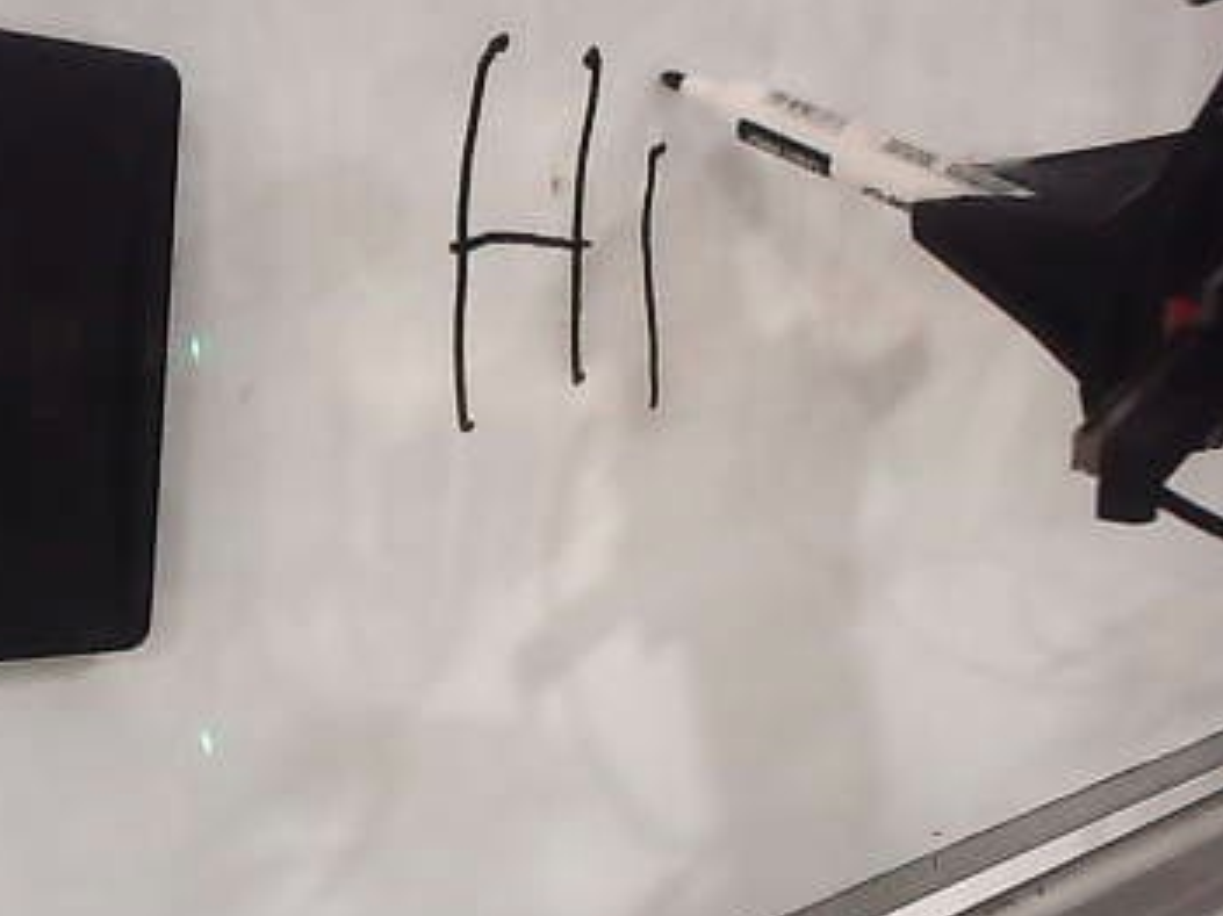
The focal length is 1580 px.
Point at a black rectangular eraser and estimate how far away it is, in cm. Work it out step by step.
Pixel: (33, 148)
Endpoints: (26, 657), (35, 37)
Span in the image = √((35 − 26)² + (657 − 37)²) = 620 px
True span ≈ 12.4 cm
Depth = focal length × true span ÷ span in the image = 1580 × 12.4 ÷ 620 = 31.6 cm
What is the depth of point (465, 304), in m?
0.406
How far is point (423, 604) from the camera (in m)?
0.427
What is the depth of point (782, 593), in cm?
51.9
